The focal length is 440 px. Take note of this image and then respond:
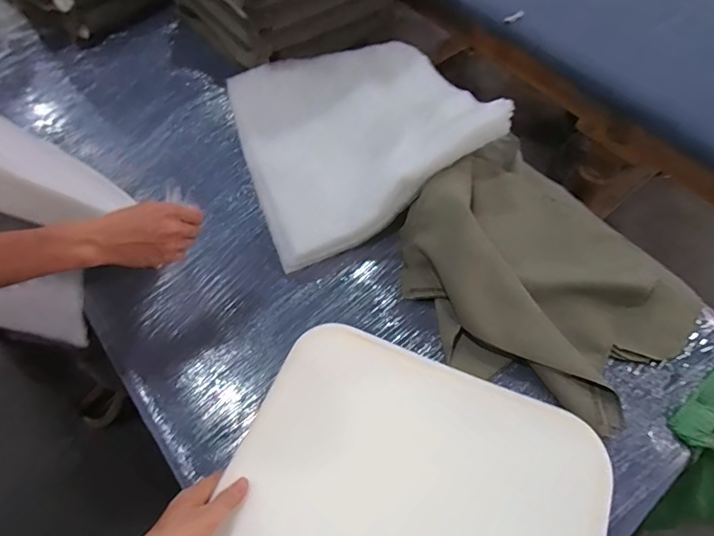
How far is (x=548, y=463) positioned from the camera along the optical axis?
1.836ft

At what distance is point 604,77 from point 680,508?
0.869 m

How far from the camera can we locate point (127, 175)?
960mm

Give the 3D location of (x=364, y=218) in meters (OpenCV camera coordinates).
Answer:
(0.014, -0.093, 0.833)

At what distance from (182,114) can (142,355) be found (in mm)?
593

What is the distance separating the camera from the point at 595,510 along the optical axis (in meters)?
0.520

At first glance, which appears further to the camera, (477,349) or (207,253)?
(207,253)

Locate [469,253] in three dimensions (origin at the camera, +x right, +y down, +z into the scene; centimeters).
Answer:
(19.4, -2.5, 76.0)

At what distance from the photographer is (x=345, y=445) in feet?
2.062

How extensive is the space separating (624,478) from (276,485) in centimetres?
51.8

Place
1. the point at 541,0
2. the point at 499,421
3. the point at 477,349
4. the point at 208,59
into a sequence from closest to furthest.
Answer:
the point at 499,421
the point at 477,349
the point at 541,0
the point at 208,59

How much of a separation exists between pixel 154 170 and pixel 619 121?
3.424ft

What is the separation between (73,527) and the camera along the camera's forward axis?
1.213 metres

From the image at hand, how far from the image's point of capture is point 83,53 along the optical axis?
3.780 feet

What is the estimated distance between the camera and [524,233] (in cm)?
87.1

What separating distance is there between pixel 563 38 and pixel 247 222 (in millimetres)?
831

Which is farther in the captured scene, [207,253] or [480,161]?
[480,161]

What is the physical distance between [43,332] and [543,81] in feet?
3.881

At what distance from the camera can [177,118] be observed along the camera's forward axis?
1043mm

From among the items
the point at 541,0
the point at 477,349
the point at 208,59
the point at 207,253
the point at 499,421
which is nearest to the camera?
the point at 499,421

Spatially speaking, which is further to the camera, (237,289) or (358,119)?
(358,119)

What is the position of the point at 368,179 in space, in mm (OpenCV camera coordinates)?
(22, -165, 827)

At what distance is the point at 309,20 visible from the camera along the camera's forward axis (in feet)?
3.382
